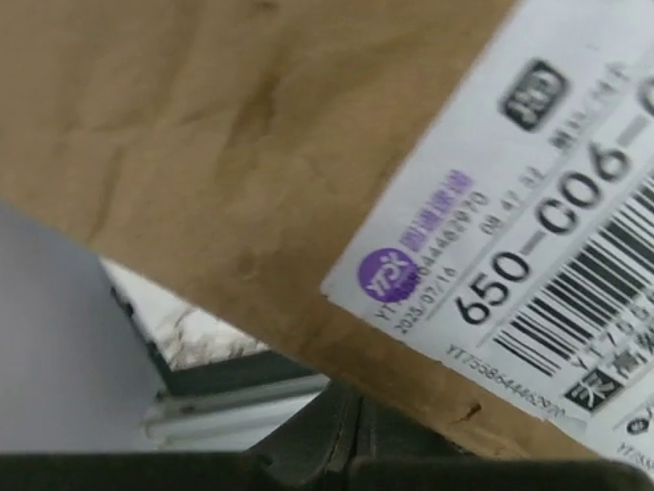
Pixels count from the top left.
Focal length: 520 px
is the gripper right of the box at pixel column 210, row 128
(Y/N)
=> Y.
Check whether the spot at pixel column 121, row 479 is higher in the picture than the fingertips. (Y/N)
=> N.
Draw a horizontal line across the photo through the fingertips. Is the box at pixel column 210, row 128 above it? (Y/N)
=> Y.
